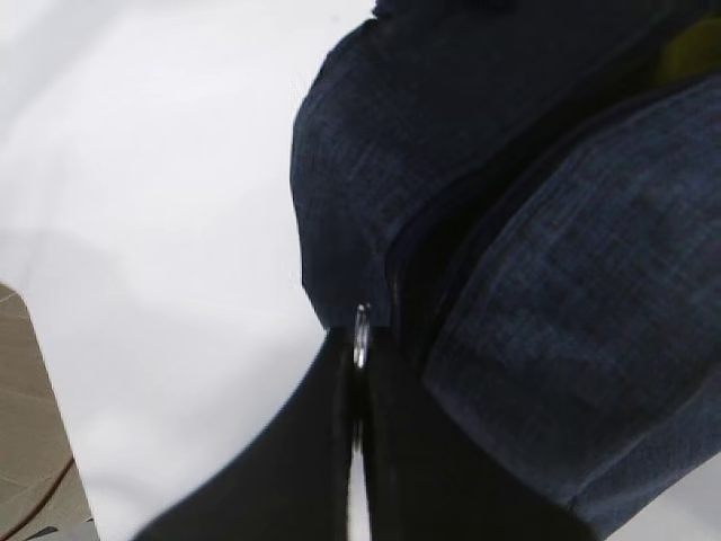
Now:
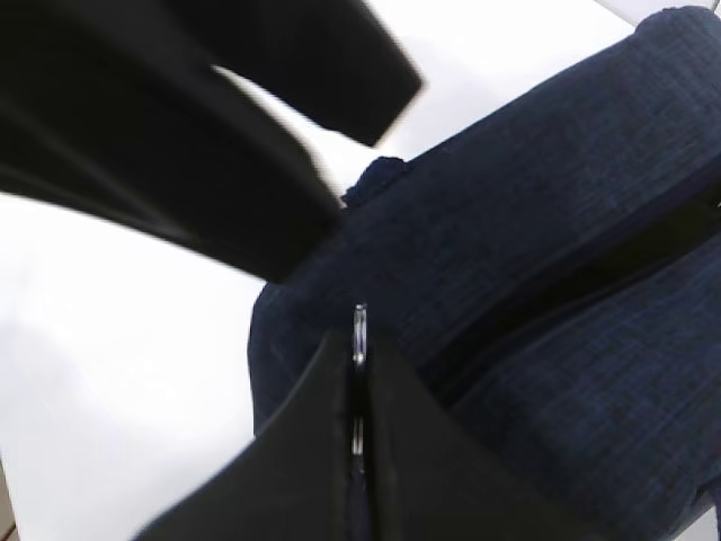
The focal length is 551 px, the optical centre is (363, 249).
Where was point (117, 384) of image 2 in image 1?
[155, 285]
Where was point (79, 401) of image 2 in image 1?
[118, 302]
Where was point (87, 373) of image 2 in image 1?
[124, 275]
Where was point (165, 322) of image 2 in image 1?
[199, 223]
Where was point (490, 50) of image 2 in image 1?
out of view
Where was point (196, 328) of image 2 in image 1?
[231, 227]
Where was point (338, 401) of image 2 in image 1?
on the gripper
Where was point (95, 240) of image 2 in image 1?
[122, 146]
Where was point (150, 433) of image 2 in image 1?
[191, 330]
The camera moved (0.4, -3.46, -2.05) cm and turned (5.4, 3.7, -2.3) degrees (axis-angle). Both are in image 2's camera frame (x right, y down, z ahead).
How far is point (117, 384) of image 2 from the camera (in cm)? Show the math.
Match in image 1: (155, 285)
Lens distortion: small
Without the rotation = (155, 285) rotated by (-5.4, -3.7, 2.3) degrees = (108, 330)
Shift in y = 330 − 384 = -54 px
Pixels from centre = 330 − 249 = 81 px
Depth = (focal length × move down − pixels from centre × move ahead) / shift = (551 × (-3.46) − 81 × (-2.05)) / (-54) = (-1906.46 − (-166.05)) / (-54) = -1740.41 / (-54) = 32.2 cm
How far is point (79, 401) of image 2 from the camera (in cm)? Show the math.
Match in image 1: (118, 302)
Lens distortion: small
Without the rotation = (118, 302) rotated by (-5.4, -3.7, 2.3) degrees = (67, 346)
Shift in y = 346 − 401 = -55 px
Pixels from centre = 346 − 249 = 97 px
Depth = (focal length × move down − pixels from centre × move ahead) / shift = (551 × (-3.46) − 97 × (-2.05)) / (-55) = (-1906.46 − (-198.85)) / (-55) = -1707.61 / (-55) = 31.0 cm
